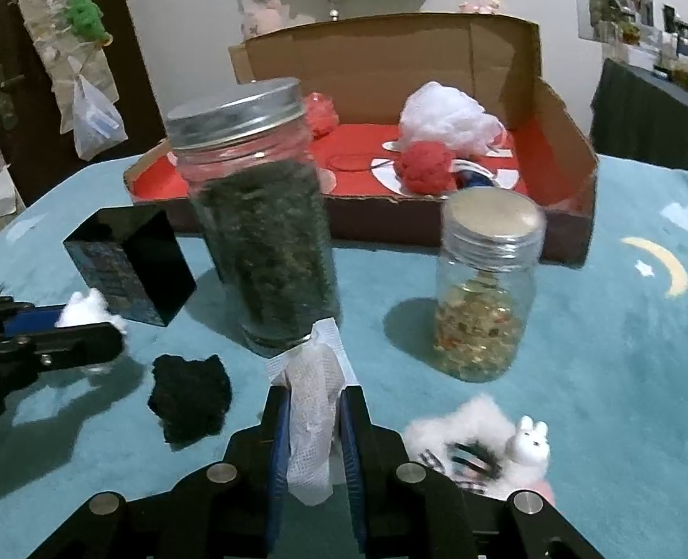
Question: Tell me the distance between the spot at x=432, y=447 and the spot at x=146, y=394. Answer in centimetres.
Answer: 14.9 cm

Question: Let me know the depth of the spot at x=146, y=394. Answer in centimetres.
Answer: 18.3 cm

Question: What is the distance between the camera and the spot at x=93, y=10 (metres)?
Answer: 0.956 m

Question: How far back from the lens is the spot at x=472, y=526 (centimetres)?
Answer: 6.3 cm

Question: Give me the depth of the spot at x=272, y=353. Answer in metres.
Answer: 0.193 m

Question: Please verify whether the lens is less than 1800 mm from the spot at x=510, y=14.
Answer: yes

